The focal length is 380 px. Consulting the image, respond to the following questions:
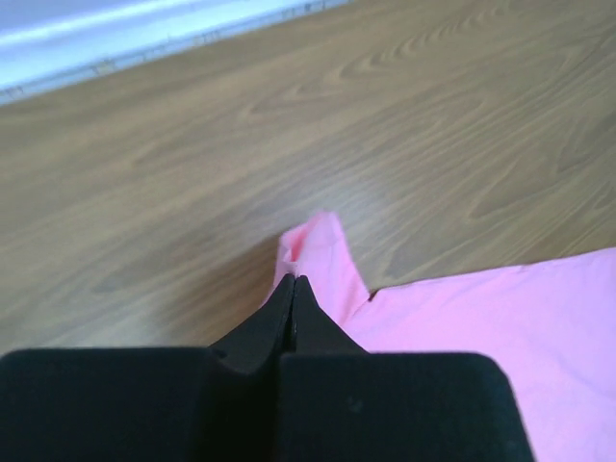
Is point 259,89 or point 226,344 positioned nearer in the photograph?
point 226,344

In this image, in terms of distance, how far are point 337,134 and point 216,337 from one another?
193 mm

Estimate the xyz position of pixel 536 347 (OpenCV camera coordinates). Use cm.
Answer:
(21.7, 10.7, 35.9)

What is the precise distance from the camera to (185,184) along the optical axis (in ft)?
0.917

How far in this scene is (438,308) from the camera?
0.331 m

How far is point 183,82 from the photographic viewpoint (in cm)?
29.1

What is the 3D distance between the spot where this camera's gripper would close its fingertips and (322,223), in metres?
0.158

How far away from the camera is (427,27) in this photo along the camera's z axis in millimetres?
377

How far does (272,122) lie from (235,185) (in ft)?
0.206

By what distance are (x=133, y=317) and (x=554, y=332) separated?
382mm

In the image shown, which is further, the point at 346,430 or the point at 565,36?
the point at 565,36

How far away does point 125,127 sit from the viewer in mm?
272

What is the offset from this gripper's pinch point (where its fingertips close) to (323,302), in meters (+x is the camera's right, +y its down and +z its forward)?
(0.016, 0.035, 0.141)

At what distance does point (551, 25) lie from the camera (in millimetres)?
437

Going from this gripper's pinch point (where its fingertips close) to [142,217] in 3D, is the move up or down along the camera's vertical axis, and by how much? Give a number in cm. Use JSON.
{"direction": "up", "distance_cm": 3.0}

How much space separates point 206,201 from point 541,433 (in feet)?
1.200

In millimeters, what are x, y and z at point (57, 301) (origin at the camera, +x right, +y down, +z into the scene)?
(-165, 43, 243)

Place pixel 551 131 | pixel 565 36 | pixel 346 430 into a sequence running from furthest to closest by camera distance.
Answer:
pixel 565 36 → pixel 551 131 → pixel 346 430

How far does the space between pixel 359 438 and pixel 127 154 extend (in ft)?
0.940

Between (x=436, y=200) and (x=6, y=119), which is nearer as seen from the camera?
(x=6, y=119)

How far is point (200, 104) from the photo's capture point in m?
0.292

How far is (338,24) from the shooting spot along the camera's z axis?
0.344 meters

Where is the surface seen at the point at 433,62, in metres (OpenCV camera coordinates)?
(0.122, -0.174, 0.372)

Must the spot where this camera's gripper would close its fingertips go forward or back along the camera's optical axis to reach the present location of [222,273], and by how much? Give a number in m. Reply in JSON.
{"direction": "forward", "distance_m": 0.129}

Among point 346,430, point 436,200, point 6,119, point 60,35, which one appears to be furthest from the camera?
point 436,200

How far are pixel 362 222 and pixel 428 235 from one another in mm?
66

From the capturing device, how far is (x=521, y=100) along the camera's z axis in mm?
402
